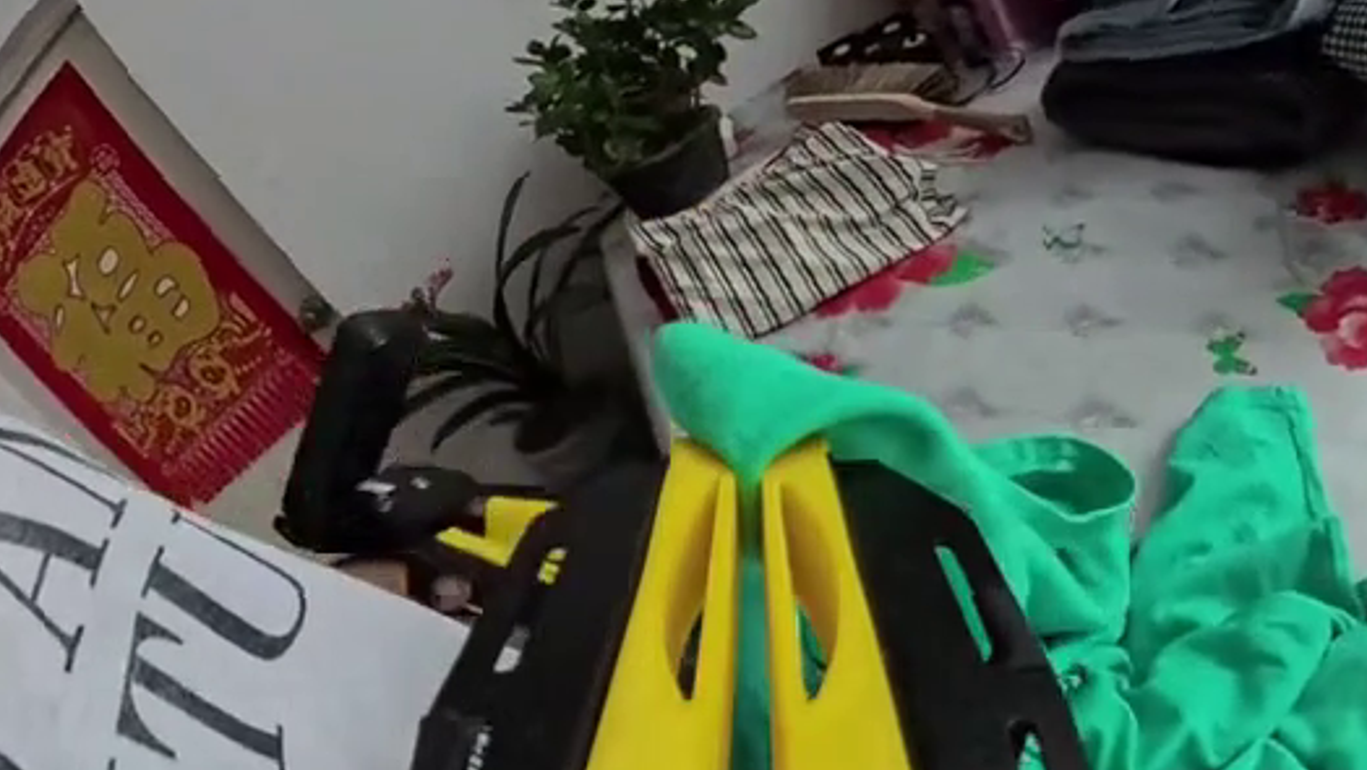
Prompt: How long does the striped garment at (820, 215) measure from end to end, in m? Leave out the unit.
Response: 0.342

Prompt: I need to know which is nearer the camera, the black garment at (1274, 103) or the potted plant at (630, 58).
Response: black garment

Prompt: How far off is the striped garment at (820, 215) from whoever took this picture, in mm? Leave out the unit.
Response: 829

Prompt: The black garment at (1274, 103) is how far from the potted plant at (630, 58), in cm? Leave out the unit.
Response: 81.8

